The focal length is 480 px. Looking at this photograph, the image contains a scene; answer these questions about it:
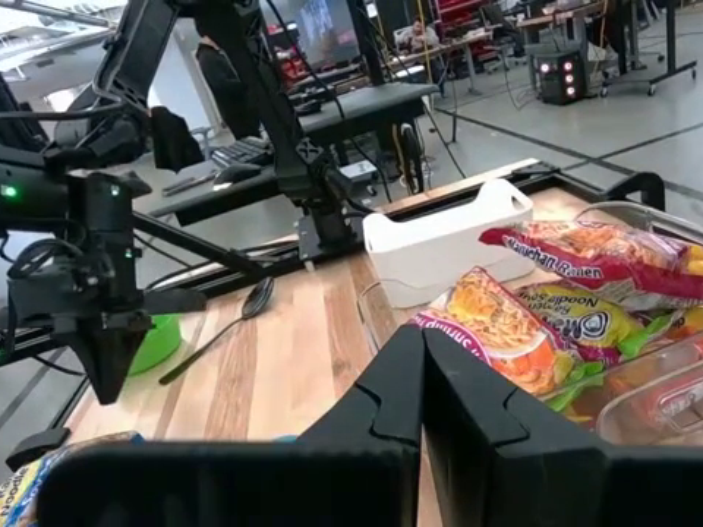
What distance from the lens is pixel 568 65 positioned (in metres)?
4.65

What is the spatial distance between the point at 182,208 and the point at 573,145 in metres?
3.28

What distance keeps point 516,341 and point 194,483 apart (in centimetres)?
30.0

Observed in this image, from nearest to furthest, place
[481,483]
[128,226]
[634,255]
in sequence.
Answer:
[481,483] → [634,255] → [128,226]

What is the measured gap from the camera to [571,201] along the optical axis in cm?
69.2

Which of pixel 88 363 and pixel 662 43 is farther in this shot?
pixel 662 43

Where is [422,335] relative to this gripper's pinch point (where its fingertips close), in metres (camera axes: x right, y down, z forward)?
(-0.002, -0.005, -0.012)

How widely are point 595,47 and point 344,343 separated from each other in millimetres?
5565

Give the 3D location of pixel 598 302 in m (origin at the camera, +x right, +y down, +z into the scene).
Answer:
(0.165, 0.026, 0.306)

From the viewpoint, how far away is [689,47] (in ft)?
16.38

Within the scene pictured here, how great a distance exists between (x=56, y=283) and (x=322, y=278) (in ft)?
1.22

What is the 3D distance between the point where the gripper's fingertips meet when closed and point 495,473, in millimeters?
52

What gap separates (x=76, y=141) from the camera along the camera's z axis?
0.43 m

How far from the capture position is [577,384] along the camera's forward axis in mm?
286

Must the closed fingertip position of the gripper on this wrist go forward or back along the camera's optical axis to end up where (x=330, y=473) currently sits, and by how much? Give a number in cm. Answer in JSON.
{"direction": "back", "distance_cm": 7.4}

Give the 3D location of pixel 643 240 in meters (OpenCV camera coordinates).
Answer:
(0.178, -0.014, 0.278)

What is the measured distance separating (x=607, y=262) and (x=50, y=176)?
43.8 cm

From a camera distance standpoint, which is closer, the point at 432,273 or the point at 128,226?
the point at 128,226

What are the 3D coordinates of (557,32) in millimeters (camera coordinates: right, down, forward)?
(2311, -2585, 5190)

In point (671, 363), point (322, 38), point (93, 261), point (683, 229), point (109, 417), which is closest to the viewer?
point (671, 363)

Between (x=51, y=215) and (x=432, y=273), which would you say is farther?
(x=432, y=273)

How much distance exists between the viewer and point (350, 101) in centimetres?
141.0

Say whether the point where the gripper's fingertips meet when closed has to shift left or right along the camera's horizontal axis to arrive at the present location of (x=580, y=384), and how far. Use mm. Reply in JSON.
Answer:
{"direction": "right", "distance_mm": 126}

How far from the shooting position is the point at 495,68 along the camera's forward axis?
5.93m

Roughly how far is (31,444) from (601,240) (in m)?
0.60

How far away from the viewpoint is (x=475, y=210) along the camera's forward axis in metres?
0.64

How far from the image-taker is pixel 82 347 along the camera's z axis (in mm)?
441
